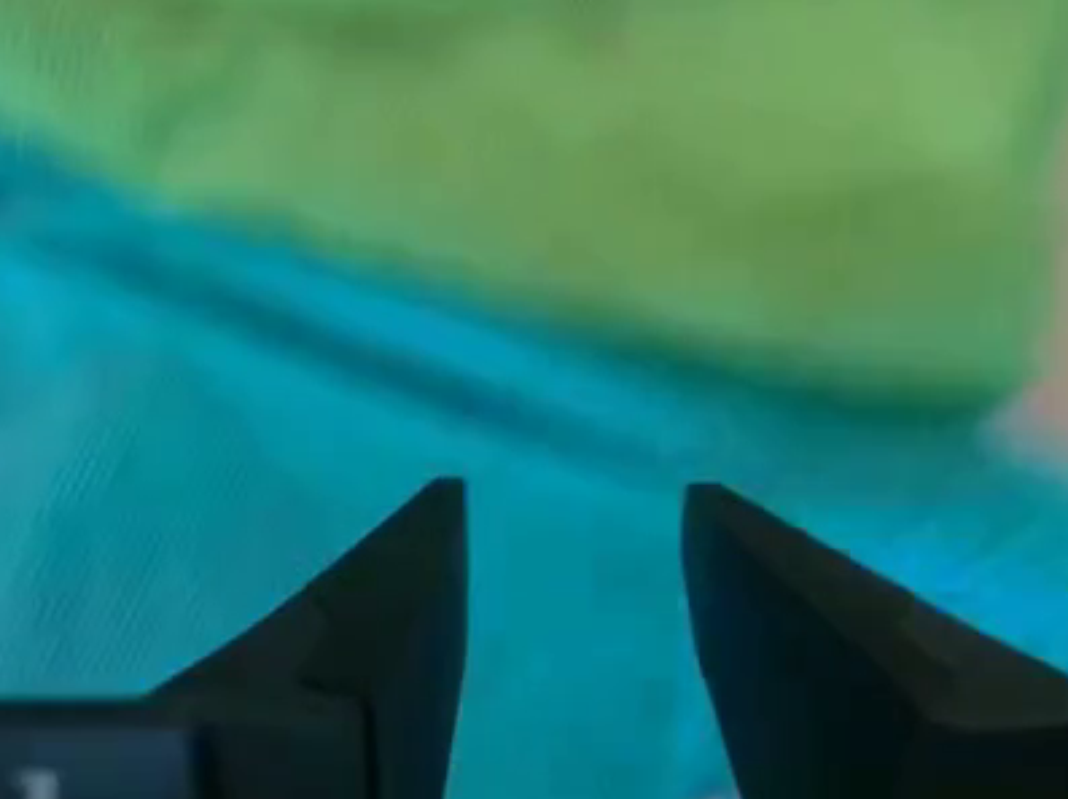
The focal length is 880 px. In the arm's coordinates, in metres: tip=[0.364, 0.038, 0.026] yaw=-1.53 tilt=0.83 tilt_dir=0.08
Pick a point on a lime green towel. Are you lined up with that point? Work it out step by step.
Lime green towel: at (676, 119)
Spot straight below the gripper: (585, 606)
Offset right in the picture ≈ 0.023 m
Offset up in the picture ≈ 0.100 m
Picture right, in the arm's axes = (cos(yaw), sin(yaw)) = (cos(-1.53), sin(-1.53)) = (0.041, -0.999)
Picture up, in the arm's axes = (-sin(yaw), cos(yaw)) = (0.999, 0.041)
Move = offset right × picture right + offset up × picture up = 0.023 × (0.041, -0.999) + 0.100 × (0.999, 0.041) = (0.101, -0.019) m
Target = tip + move = (0.364, 0.038) + (0.101, -0.019) = (0.465, 0.019) m
Length of the move = √(0.101² + (-0.019)²) = 0.103 m
Lined up (within 0.02 m)? 0.103 ≥ 0.02, so no
